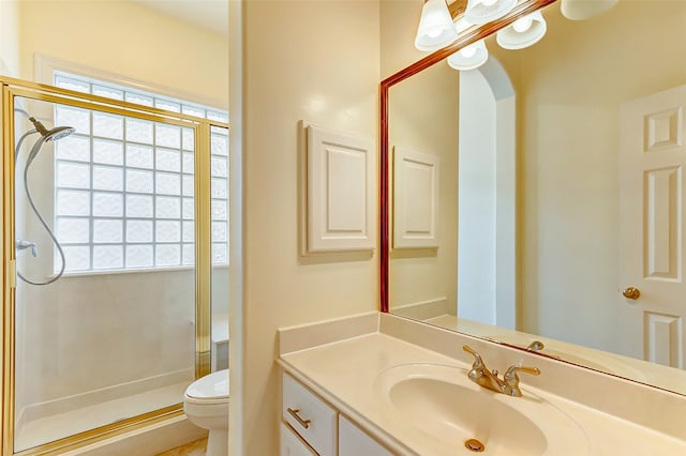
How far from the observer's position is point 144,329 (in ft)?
6.97

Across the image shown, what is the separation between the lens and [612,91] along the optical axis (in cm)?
74

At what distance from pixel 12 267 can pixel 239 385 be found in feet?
4.75

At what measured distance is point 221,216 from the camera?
93.4 inches

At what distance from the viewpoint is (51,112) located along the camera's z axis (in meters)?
1.77

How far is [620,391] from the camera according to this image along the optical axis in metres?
0.69

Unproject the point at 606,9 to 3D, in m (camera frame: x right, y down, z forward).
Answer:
(0.65, -0.54, 0.76)

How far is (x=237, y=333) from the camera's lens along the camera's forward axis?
3.41 ft

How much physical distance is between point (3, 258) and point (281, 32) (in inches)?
67.4

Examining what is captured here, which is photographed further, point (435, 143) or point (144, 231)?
point (144, 231)

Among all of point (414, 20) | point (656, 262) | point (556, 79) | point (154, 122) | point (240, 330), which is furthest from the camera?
point (154, 122)

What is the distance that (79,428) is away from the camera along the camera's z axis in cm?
168

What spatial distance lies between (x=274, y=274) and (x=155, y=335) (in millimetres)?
1647

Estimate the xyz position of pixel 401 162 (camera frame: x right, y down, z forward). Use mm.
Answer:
(247, -279, 1291)

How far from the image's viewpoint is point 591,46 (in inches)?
30.7

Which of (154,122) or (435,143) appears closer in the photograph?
(435,143)

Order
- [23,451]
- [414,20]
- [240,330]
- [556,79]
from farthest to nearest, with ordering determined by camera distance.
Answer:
[23,451]
[414,20]
[240,330]
[556,79]

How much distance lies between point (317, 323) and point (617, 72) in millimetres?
1128

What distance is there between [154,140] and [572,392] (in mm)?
2607

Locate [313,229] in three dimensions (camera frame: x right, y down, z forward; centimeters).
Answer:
(-11, 1, 111)

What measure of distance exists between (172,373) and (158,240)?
944 mm

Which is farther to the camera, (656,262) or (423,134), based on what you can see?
(423,134)

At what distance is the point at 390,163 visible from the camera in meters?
1.31
